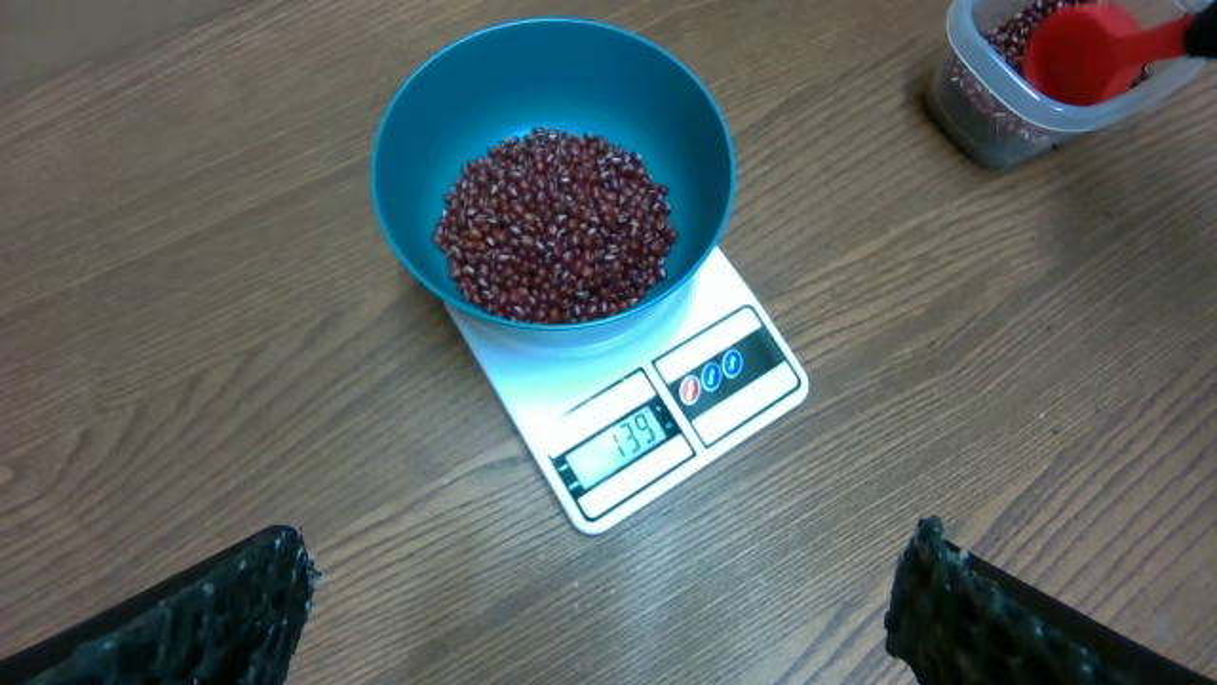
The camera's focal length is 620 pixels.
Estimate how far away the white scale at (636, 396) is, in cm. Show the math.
Actual size: about 15.1 cm
Edges: (518, 425), (749, 289)
Size in the image = sqrt((749 - 518)^2 + (425 - 289)^2) = 268 px
Distance from the camera = focal length * actual size / size in the image = 620 * 15.1 / 268 = 34.9 cm
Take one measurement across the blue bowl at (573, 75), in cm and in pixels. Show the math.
Actual size: about 16.7 cm
Edges: (371, 174), (734, 174)
Size in the image = 734 - 371 = 363 px
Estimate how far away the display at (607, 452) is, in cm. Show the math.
Actual size: about 5.2 cm
Edges: (574, 473), (658, 421)
Size in the image = sqrt((658 - 574)^2 + (473 - 421)^2) = 99 px
Distance from the camera = focal length * actual size / size in the image = 620 * 5.2 / 99 = 32.6 cm
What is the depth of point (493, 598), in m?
0.316
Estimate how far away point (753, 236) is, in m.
0.393
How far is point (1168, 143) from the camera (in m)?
0.431
